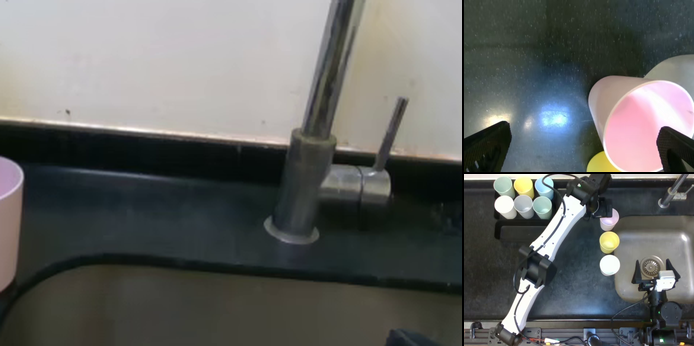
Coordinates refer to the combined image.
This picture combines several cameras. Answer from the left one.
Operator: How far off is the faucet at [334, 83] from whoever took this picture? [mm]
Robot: 363
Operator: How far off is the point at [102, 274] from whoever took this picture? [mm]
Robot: 345
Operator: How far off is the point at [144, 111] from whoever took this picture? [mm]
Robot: 446
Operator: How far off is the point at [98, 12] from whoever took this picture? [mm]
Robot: 404
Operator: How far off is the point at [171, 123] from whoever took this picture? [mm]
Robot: 454
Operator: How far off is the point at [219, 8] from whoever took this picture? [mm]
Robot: 418
